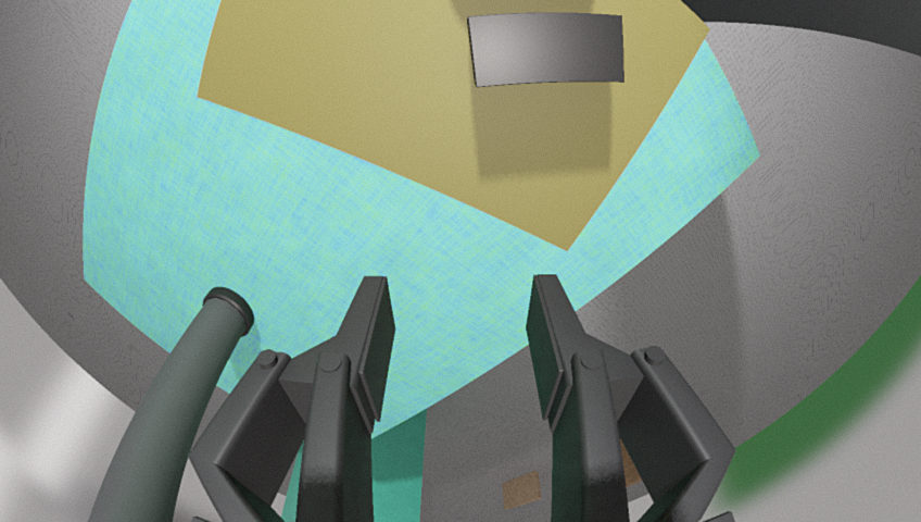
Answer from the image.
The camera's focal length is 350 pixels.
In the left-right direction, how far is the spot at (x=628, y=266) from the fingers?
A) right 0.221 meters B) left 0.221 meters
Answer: A
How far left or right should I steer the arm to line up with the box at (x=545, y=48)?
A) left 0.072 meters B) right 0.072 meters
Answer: B
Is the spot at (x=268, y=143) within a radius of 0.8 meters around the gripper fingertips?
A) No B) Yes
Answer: B
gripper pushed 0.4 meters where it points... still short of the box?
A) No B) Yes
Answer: A
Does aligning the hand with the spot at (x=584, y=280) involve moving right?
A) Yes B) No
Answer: A
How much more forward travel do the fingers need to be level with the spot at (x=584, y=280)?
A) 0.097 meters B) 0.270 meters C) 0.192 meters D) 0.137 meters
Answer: B
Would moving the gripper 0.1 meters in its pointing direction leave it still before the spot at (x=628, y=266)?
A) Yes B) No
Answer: A
